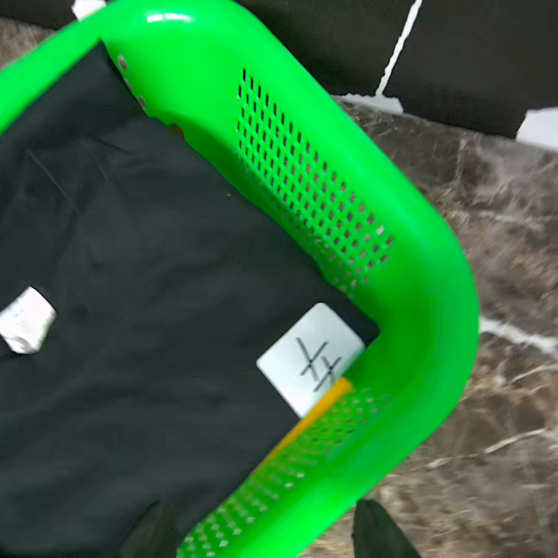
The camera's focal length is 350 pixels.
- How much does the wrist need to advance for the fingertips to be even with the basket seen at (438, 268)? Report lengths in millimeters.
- About 86 millimeters.
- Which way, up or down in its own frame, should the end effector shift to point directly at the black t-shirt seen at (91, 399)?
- Down.
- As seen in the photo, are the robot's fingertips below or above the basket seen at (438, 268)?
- Below.
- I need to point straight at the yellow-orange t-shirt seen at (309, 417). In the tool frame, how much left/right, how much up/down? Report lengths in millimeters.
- 25 millimeters to the right, 36 millimeters down.
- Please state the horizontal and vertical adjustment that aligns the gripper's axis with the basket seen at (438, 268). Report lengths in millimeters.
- 79 millimeters to the right, 36 millimeters up.
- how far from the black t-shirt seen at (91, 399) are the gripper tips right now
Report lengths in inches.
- About 5.1 inches.
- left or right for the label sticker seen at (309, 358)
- Right.
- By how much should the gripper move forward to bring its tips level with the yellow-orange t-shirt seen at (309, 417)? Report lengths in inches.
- About 3.0 inches.
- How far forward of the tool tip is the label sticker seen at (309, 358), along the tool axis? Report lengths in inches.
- About 3.4 inches.
